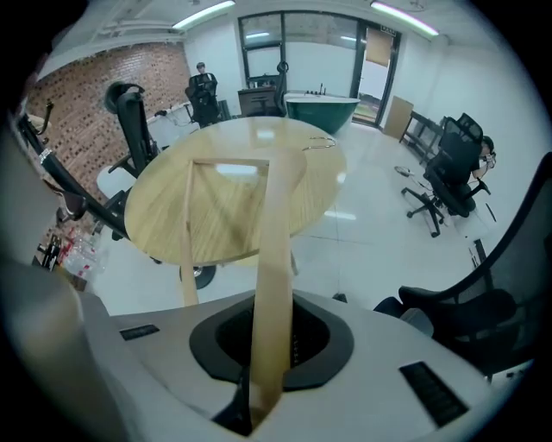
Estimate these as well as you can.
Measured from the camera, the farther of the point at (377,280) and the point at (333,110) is the point at (333,110).
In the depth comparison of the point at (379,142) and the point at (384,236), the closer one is the point at (384,236).
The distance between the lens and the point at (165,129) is 1.93 metres.
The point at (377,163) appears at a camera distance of 1.83 metres.
